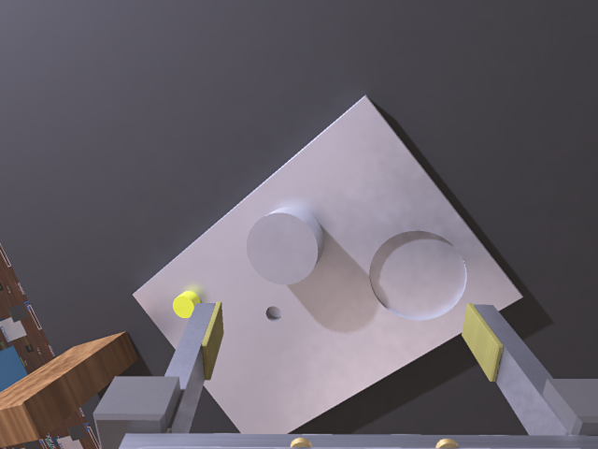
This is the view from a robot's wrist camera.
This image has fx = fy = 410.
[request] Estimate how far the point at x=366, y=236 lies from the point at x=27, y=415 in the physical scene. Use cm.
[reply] 18.6 centimetres
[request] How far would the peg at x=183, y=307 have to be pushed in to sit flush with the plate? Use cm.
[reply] 0.8 centimetres
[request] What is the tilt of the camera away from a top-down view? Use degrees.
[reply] 18 deg
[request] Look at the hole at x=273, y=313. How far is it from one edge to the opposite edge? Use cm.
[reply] 0.9 centimetres
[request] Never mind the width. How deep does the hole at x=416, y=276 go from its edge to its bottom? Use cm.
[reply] 0.3 centimetres
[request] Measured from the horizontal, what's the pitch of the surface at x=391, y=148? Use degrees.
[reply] 0 deg
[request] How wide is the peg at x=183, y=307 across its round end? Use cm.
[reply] 1.4 centimetres
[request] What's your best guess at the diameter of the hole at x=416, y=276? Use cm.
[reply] 4.7 centimetres
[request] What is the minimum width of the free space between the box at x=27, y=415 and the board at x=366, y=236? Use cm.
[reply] 2.9 centimetres
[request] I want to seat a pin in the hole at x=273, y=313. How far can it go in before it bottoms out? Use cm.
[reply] 0.5 centimetres
